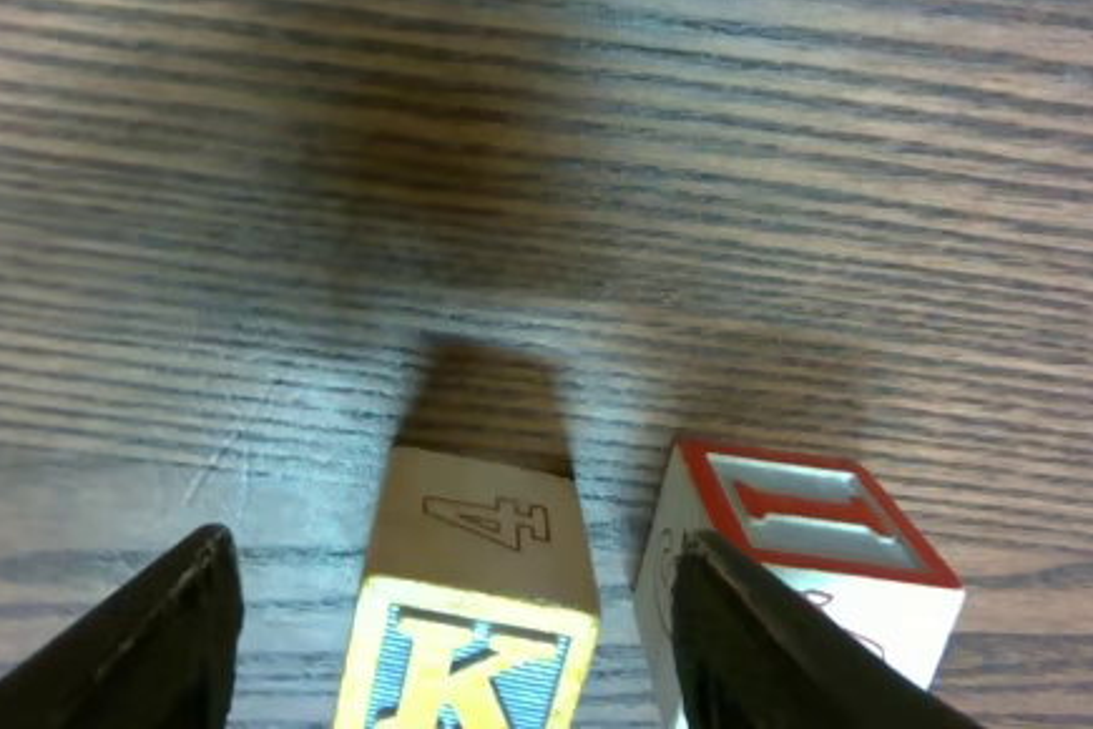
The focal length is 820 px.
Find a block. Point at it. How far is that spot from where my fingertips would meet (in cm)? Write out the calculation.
Where the fingertips would meet: at (451, 572), depth ≈ 9.5 cm
Block: at (473, 639), depth ≈ 9.9 cm
Ahead = object depth - fingertip depth = 9.9 - 9.5 = 0.4 cm
Right of the fingertips ≈ 0.3 cm
Down from the fingertips ≈ 1.0 cm
Total distance = sqrt(ahead^2 + right^2 + down^2) = sqrt(0.4^2 + 0.3^2 + 1.0^2) = 1.1 cm
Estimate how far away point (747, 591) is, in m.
0.075
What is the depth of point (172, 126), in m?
0.112
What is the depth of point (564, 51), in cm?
10.8
